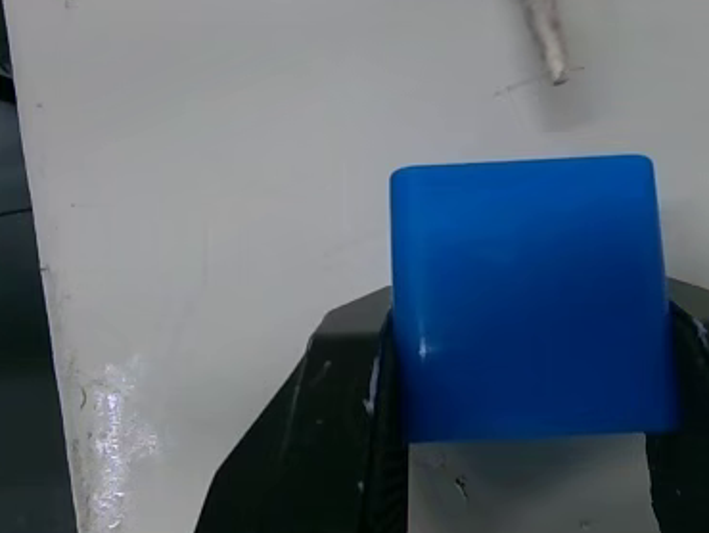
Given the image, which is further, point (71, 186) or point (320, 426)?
point (71, 186)

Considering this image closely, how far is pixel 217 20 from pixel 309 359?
2.56 inches

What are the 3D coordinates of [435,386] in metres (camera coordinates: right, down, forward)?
(0.009, 0.012, 0.078)

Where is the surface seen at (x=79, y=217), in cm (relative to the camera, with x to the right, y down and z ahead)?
(-4.0, -0.7, 11.5)

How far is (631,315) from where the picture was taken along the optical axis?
0.246ft

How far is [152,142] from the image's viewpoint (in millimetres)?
115

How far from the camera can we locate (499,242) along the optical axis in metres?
0.079

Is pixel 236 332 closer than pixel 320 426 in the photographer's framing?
No

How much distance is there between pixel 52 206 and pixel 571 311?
79 mm

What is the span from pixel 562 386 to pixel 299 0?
72mm

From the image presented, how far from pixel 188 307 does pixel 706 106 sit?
79mm

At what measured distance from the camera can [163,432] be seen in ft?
0.353

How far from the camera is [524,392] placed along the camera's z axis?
7.5 cm

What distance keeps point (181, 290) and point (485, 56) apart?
0.182 ft

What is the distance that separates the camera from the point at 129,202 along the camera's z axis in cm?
11.4

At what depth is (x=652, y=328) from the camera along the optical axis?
0.244 ft

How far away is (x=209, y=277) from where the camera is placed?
0.361 feet

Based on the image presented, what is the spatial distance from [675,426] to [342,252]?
0.052 metres

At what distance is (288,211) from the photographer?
110mm

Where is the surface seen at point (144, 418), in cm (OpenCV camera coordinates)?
(-2.9, 2.1, 10.8)

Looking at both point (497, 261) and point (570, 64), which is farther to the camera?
point (570, 64)
